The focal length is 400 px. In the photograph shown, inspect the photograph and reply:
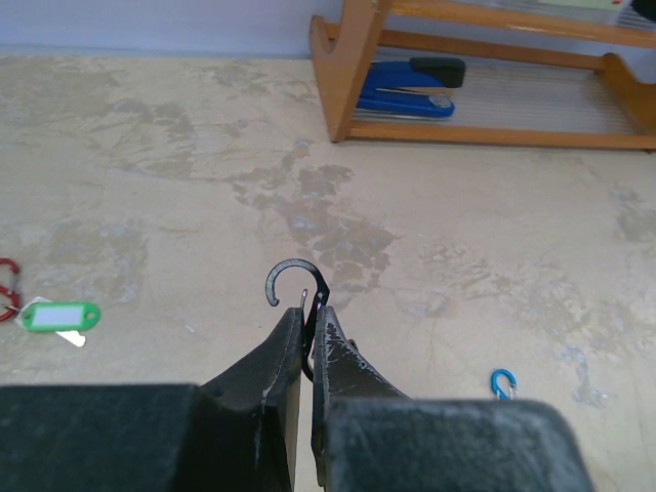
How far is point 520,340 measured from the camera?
371mm

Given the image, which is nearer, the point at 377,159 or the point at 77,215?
the point at 77,215

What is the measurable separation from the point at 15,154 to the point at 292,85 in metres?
0.29

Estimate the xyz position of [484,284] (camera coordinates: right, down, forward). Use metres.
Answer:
(0.149, 0.034, 0.393)

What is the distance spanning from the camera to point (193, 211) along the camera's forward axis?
360 mm

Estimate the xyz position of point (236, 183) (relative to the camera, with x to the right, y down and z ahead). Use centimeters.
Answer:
(-9.4, -6.3, 38.6)

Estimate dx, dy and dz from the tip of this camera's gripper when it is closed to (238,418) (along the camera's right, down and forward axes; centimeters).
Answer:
(-0.2, -0.7, -10.6)

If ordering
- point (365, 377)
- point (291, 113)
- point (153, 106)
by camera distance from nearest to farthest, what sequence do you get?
point (365, 377) → point (153, 106) → point (291, 113)

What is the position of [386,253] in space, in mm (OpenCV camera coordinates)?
(52, 4, 385)

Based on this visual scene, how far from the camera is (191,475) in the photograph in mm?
34

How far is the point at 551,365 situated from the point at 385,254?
0.603 ft

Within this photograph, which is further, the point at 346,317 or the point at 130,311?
the point at 346,317

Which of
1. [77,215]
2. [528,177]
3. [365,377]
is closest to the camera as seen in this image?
[365,377]

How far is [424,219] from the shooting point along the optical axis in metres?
0.42

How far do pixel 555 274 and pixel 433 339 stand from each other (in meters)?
0.17

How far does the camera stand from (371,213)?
40.5 centimetres

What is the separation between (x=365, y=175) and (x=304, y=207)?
8.2 centimetres

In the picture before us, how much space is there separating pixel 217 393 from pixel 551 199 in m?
0.50

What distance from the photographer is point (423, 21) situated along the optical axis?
0.54 metres

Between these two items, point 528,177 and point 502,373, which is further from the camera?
point 528,177

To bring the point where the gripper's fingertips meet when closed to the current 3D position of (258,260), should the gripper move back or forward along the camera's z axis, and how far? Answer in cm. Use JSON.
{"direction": "forward", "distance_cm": 20.3}

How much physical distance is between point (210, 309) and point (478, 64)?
0.52m

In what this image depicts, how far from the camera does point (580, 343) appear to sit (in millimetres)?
384

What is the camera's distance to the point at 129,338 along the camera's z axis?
296 millimetres

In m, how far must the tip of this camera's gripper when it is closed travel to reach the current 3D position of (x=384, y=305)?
0.22

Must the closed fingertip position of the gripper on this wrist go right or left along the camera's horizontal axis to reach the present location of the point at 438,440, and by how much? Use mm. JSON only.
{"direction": "right", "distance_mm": 16}

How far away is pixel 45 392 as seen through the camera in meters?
0.03
